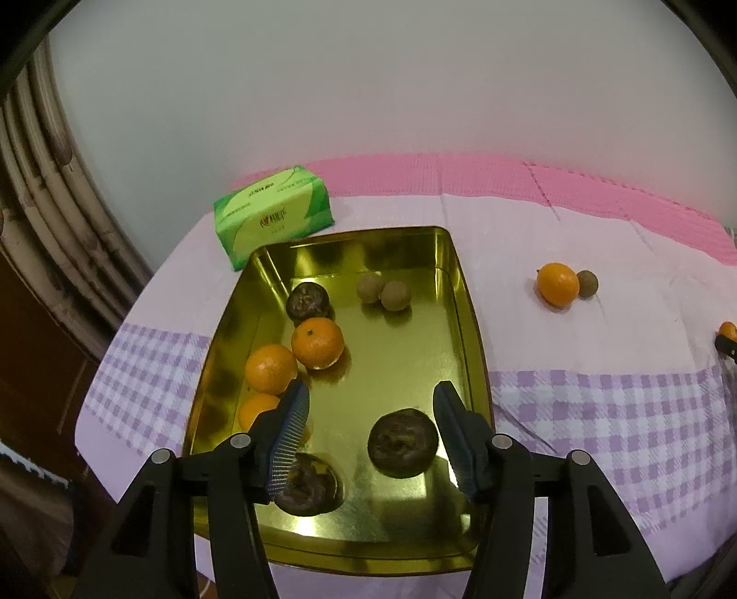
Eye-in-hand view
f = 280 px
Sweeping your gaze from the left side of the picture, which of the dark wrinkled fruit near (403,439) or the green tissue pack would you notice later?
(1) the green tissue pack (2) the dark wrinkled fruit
(2)

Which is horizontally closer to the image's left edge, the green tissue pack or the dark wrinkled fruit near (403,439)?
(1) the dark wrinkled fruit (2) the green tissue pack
(2)

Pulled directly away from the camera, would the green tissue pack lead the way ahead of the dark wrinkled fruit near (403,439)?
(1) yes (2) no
(1)

